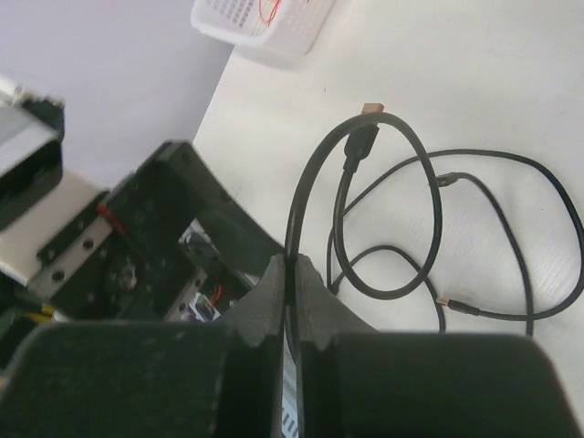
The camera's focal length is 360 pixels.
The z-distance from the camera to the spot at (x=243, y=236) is 8.8 in.
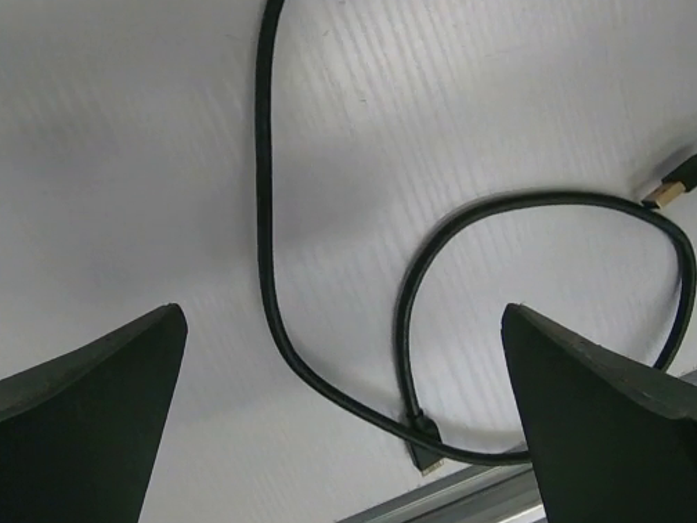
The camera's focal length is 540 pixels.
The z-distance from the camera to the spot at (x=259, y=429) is 9.1 in.
